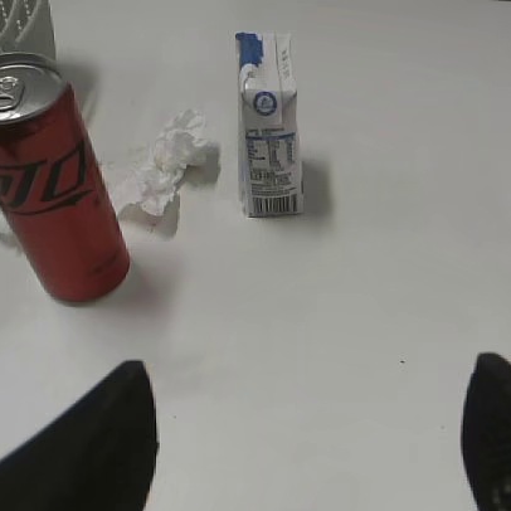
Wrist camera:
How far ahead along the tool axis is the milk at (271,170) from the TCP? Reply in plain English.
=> The remaining forward travel before the fingers are even with the milk at (271,170) is 29.1 centimetres.
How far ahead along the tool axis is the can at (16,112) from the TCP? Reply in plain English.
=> The remaining forward travel before the fingers are even with the can at (16,112) is 18.8 centimetres.
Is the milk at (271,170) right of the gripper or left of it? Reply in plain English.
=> To bring the tool in line with the milk at (271,170), nudge it left.
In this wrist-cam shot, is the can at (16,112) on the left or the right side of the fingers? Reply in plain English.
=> To line up with the can at (16,112), the gripper must shift left.
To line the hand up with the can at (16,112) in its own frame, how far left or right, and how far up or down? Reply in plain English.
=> In the gripper frame, pointing the fingers straight at the can at (16,112) calls for a shift of 12.9 centimetres left and 2.6 centimetres up.
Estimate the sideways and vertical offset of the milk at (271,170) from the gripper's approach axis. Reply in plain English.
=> The alignment correction needed for the milk at (271,170) in the gripper frame is 2.2 centimetres left and 2.7 centimetres down.
